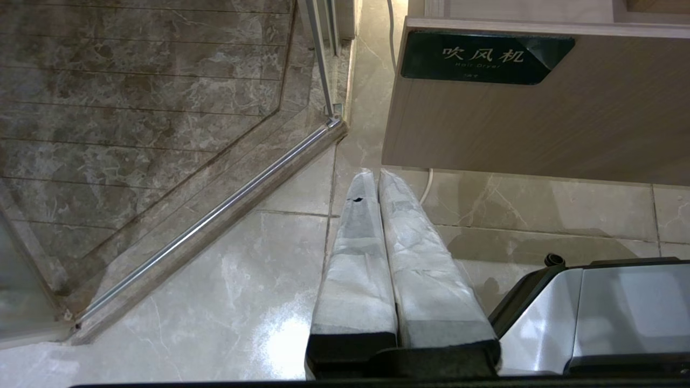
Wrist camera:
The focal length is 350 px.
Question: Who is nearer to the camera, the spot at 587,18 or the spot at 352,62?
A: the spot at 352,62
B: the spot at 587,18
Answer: B

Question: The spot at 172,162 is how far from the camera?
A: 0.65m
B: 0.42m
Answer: A

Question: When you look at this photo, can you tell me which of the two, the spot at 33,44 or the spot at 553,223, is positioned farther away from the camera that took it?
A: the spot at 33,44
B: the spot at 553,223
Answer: A

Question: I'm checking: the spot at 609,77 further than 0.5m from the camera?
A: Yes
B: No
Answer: B

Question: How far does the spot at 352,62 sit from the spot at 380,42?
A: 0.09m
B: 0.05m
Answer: A

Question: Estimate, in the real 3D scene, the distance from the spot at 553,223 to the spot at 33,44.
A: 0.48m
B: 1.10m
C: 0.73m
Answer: B

